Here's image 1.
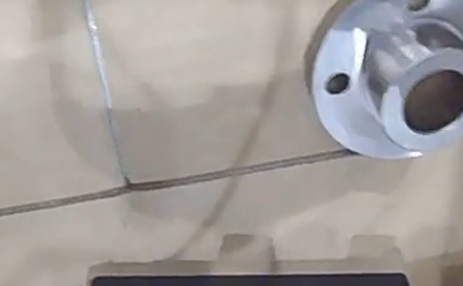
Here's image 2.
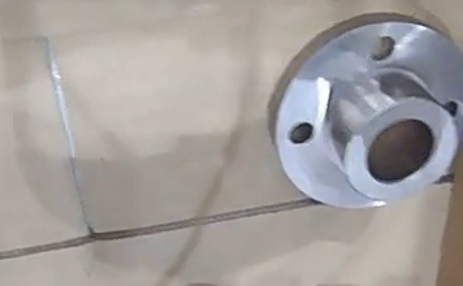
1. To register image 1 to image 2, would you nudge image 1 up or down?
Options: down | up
down
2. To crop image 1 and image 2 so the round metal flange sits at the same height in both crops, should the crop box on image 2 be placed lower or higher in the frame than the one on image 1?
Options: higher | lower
lower
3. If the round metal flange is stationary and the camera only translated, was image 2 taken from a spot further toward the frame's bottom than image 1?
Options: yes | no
no
